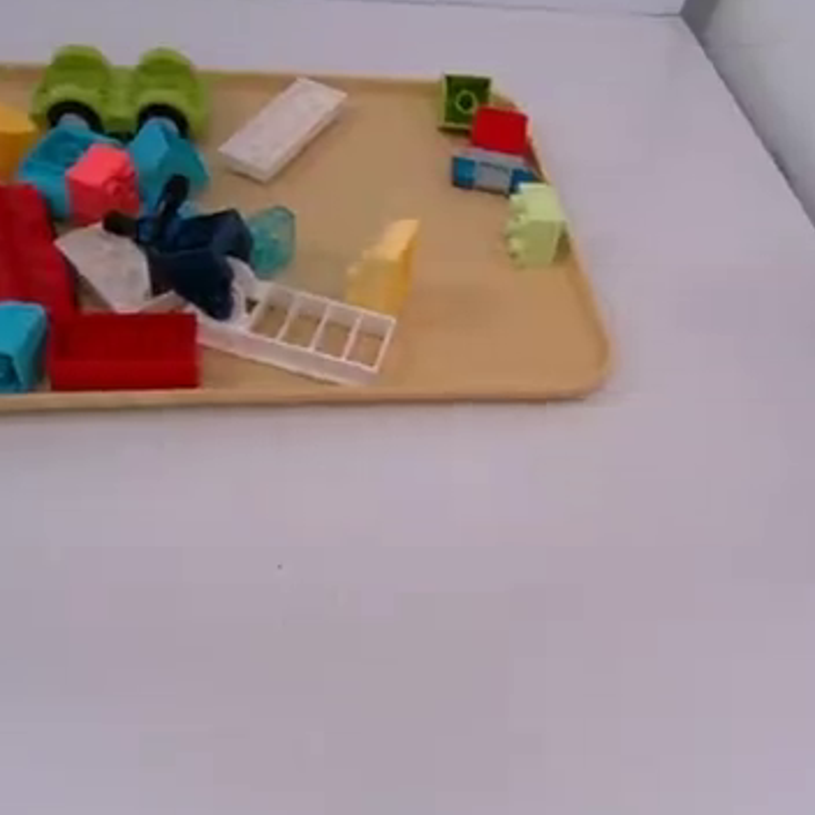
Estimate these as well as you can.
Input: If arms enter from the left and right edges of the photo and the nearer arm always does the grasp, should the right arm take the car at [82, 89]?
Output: no
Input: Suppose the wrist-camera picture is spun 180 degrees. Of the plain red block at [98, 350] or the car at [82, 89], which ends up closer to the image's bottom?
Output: the car
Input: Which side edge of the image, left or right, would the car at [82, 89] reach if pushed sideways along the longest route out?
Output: right
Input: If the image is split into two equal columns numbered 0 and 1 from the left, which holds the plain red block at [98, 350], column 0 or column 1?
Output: column 0
